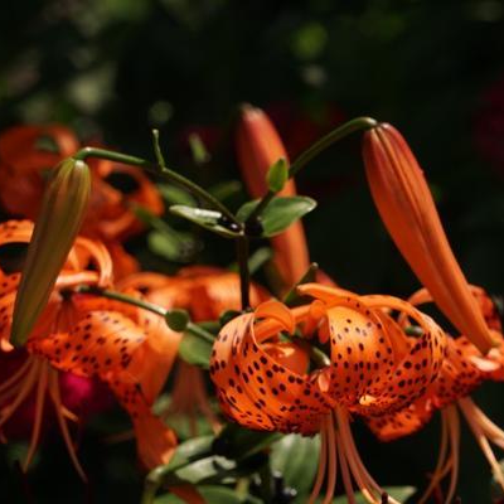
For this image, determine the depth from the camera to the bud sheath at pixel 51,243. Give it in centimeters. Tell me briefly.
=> Approximately 72.2 centimetres.
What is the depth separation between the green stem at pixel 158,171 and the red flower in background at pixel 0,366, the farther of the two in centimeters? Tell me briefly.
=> Roughly 13.3 centimetres farther from the camera.
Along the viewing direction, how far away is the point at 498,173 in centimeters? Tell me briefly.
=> Somewhere near 114.9 centimetres.
